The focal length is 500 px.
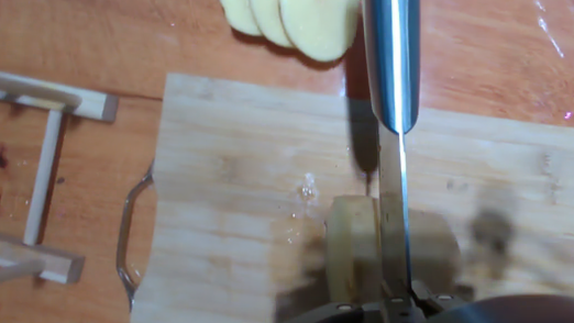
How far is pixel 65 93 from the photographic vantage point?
0.356 m

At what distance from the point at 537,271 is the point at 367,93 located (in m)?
0.173

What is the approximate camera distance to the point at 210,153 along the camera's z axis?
36.2 cm

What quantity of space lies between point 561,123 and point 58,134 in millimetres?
370

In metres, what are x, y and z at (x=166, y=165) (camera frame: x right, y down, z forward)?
(-0.087, 0.003, 0.365)

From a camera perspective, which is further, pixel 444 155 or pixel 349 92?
pixel 349 92

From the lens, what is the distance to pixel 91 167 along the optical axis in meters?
0.389

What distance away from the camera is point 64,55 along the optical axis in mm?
395

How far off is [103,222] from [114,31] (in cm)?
14.5

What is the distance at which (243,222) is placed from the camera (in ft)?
1.174

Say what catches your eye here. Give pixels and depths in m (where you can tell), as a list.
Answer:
- slices (288, 2): 0.339 m
- chunk (343, 249): 0.293 m
- blade (392, 185)

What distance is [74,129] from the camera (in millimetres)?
392

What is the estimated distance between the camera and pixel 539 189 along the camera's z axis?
33.6 centimetres

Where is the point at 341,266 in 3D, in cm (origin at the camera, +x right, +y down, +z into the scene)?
(3.3, 6.3, 29.5)

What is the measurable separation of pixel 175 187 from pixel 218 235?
0.047 metres

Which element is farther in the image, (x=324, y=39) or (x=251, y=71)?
(x=251, y=71)

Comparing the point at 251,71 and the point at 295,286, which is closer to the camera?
the point at 295,286

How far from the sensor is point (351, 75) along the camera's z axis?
1.212 feet
